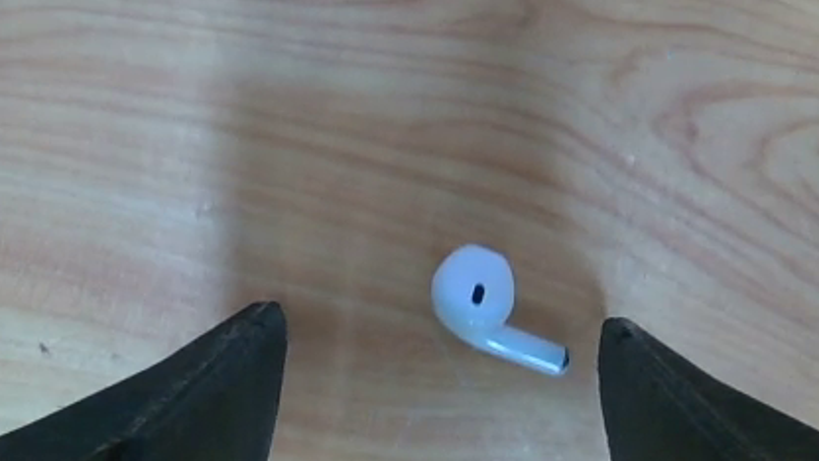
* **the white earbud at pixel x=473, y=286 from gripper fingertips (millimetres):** 13
